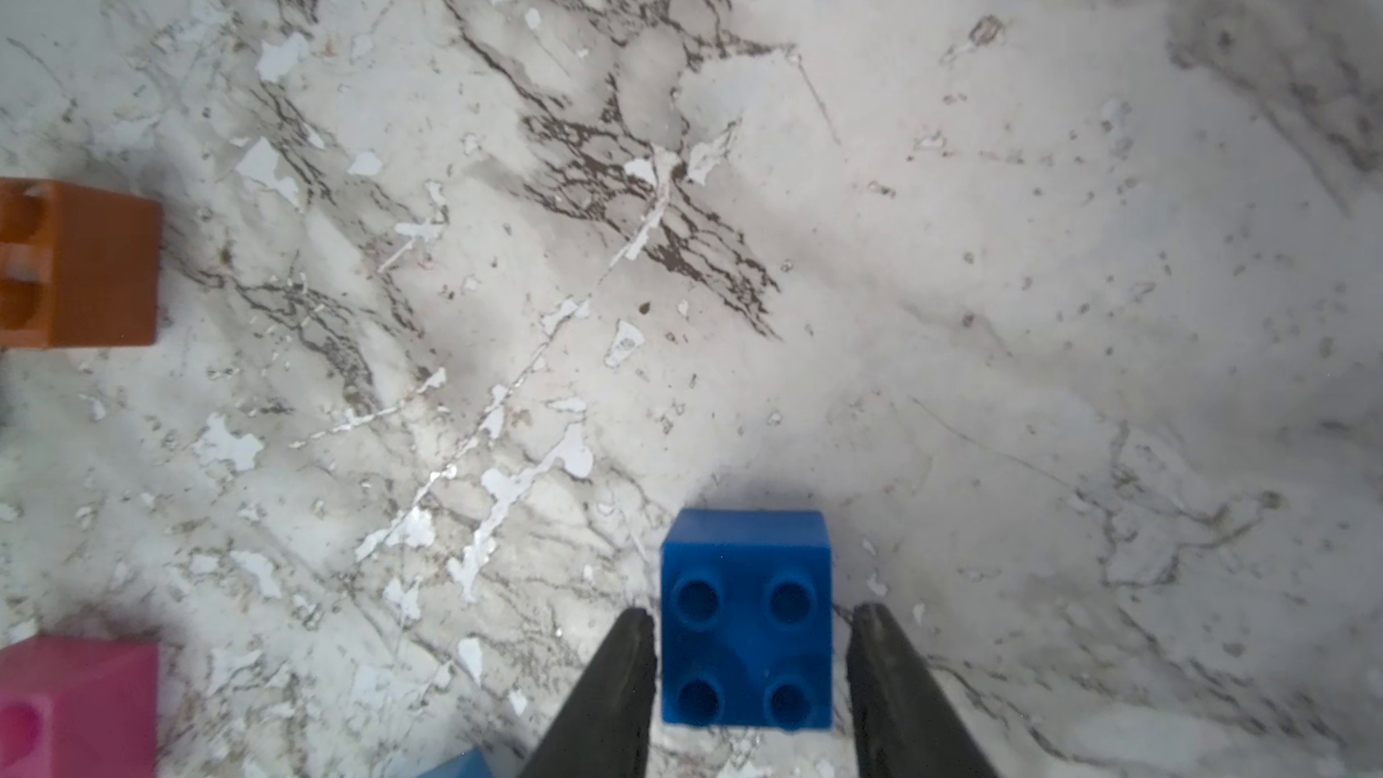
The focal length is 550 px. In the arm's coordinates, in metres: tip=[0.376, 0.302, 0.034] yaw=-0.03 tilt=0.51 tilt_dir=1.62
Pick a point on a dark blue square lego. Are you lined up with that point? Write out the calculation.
Dark blue square lego: pixel (748, 563)
Where the gripper would land: (742, 645)
Offset right in the image ≈ 0.001 m
Offset up in the image ≈ 0.013 m
Image right, in the arm's axes = (cos(yaw), sin(yaw)) = (cos(-0.03), sin(-0.03)) = (1.000, -0.030)
Image up, in the arm's axes = (-sin(yaw), cos(yaw)) = (0.030, 1.000)
Move = offset right · image right + offset up · image up = 0.001 · (1.000, -0.030) + 0.013 · (0.030, 1.000) = (0.001, 0.013) m
Goal = tip + move = (0.376, 0.302) + (0.001, 0.013) = (0.377, 0.315) m
Length of the move = √(0.001² + 0.013²) = 0.013 m
Lined up (within 0.02 m)? 0.013 < 0.02, so yes
